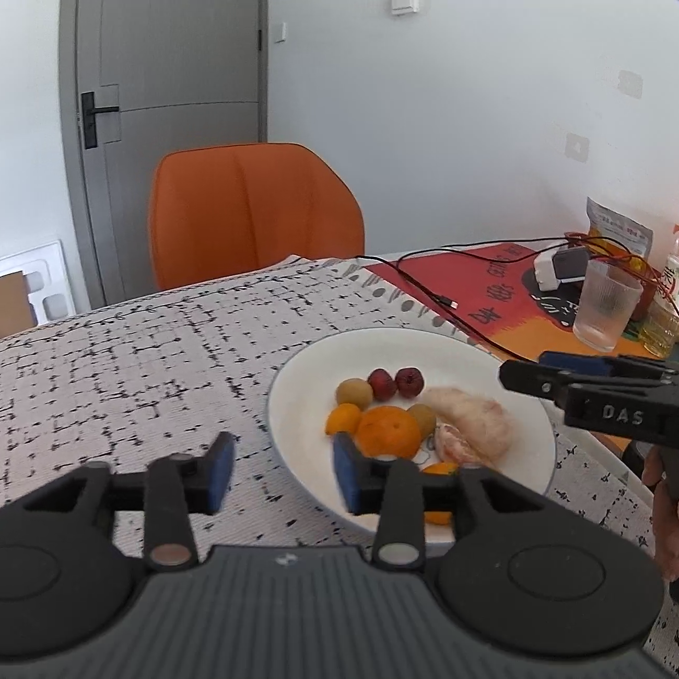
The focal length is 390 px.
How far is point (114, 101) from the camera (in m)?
1.186
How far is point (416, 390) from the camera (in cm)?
29.4
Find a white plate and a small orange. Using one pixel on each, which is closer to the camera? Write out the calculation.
White plate: pixel (302, 401), depth ≈ 27.5 cm
Small orange: pixel (386, 430), depth ≈ 23.1 cm
Comparison: 23.1 < 27.5
Answer: small orange
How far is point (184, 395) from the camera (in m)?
0.307
